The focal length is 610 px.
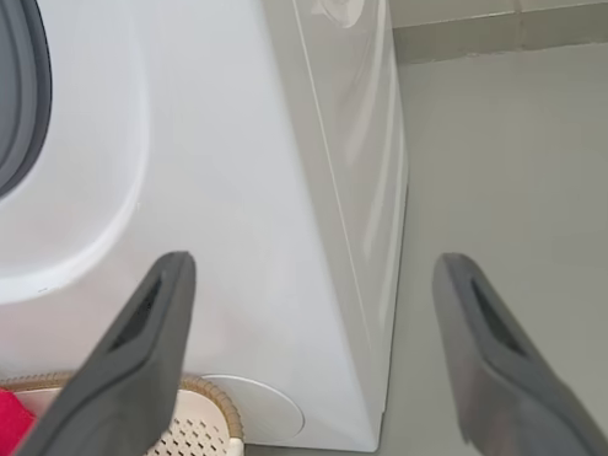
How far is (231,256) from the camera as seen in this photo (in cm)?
38.0

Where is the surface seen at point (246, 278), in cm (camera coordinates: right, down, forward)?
(-3.8, 3.3, 39.2)

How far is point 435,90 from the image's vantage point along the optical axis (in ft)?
3.30

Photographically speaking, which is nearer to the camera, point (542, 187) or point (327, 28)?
point (327, 28)

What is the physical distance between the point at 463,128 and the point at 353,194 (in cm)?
52.0

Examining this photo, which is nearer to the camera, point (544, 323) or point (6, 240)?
point (6, 240)

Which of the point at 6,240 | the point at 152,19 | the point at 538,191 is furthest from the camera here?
the point at 538,191

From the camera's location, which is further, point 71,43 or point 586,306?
point 586,306

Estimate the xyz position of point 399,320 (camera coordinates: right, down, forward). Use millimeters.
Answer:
(101, 98, 646)

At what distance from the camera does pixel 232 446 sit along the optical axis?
408 millimetres

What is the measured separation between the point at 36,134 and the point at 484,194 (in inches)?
22.35

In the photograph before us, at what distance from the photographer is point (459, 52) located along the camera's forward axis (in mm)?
1072

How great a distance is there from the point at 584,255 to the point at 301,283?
0.41 meters

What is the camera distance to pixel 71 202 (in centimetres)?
40.1

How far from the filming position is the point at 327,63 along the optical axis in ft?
1.24

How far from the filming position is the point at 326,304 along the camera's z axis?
396 millimetres

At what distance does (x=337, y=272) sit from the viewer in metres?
0.39

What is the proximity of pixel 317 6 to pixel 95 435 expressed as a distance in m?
0.33

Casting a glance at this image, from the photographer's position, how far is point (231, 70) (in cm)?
29.3

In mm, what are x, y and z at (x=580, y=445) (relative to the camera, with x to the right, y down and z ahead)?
(32, 25, 70)

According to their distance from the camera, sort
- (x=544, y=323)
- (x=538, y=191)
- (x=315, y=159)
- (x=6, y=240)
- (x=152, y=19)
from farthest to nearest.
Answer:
(x=538, y=191) → (x=544, y=323) → (x=6, y=240) → (x=315, y=159) → (x=152, y=19)

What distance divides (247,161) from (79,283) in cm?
17.6

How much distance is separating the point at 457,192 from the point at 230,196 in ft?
1.66
